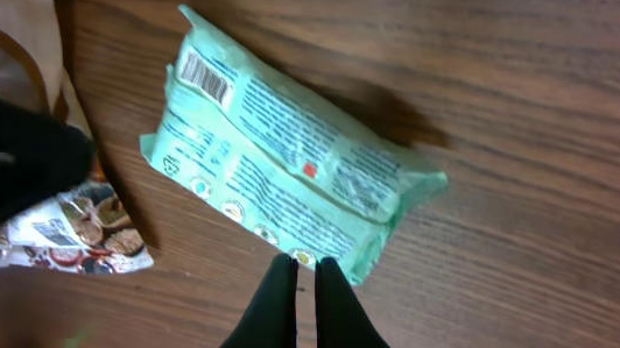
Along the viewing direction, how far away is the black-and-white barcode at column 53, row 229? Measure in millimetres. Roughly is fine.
The black-and-white barcode at column 53, row 229 sits 199 mm from the camera.
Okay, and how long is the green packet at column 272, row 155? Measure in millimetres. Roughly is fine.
The longest measurement of the green packet at column 272, row 155 is around 118 mm.
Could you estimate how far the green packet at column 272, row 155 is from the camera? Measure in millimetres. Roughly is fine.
The estimated depth of the green packet at column 272, row 155 from the camera is 158 mm.
